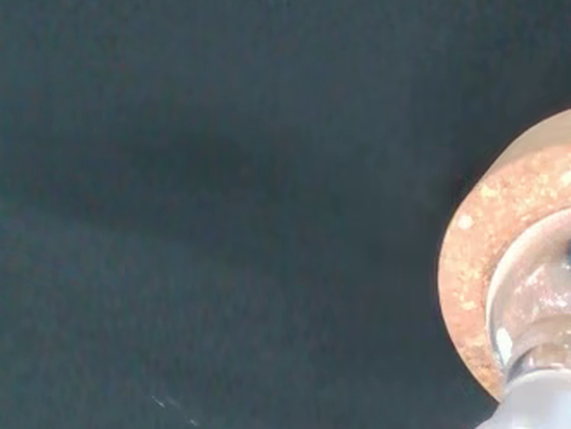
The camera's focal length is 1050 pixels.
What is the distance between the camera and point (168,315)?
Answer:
13.2 inches
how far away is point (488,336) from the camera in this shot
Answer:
9.5 inches
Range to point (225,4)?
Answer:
11.0 inches
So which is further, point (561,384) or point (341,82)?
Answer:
point (341,82)
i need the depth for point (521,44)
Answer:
9.6 inches
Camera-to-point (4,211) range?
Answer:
13.8 inches
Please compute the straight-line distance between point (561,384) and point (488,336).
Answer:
1.8 inches
